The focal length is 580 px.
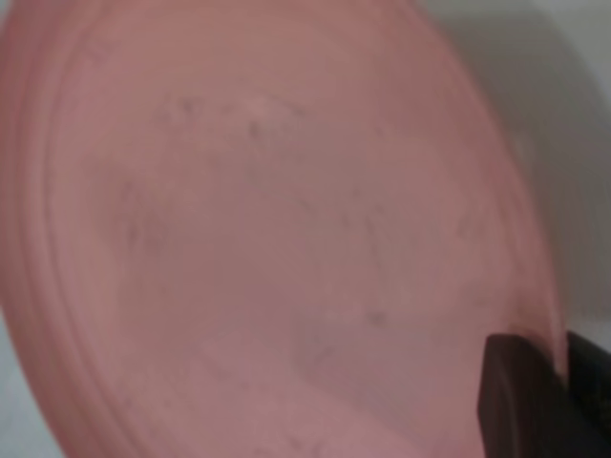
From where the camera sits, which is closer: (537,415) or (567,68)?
(537,415)

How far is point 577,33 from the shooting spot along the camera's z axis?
4.99 inches

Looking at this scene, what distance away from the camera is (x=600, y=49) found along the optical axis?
12.4 centimetres

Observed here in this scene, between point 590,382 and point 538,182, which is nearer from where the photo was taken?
point 590,382

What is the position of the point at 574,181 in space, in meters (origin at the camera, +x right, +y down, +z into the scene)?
(0.062, -0.012, 0.132)

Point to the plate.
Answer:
(268, 239)

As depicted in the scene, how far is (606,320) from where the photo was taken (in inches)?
5.30

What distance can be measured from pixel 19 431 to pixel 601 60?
0.403 metres

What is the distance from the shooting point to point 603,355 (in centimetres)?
11.4

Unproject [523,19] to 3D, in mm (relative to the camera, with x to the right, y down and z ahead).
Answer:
(51, -49, 134)

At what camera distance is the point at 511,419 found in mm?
96

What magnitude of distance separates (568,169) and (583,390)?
50 millimetres

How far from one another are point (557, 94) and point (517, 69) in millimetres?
11

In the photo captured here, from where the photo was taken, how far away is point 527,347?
0.116 meters

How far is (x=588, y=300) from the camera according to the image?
0.446 ft

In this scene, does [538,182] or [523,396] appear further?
[538,182]

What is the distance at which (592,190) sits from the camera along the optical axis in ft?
0.427
